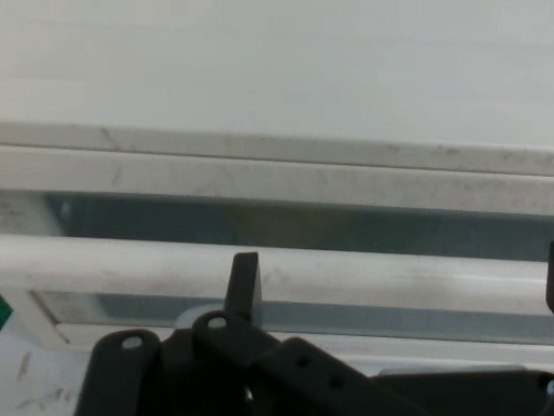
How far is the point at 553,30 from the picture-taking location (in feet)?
0.97

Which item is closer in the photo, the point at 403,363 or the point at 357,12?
the point at 357,12

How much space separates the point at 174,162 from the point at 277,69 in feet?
0.20

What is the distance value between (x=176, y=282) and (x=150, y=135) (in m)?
0.06

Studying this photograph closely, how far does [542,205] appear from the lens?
283mm

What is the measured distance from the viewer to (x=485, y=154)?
0.861 feet

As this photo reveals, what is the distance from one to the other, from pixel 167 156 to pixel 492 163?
5.26 inches

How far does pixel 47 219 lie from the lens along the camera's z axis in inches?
12.93

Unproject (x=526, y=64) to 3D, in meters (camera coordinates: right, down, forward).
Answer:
(0.109, -0.063, 0.284)

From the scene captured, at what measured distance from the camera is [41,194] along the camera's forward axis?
312 mm

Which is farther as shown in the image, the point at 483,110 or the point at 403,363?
the point at 403,363

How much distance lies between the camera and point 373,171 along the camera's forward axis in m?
0.27

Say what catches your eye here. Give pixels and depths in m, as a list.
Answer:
- door handle (109, 263): 0.247 m

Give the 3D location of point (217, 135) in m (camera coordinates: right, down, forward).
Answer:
(-0.024, -0.029, 0.261)

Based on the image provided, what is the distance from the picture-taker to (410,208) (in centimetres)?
29.7

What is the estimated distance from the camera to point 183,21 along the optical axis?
0.968ft
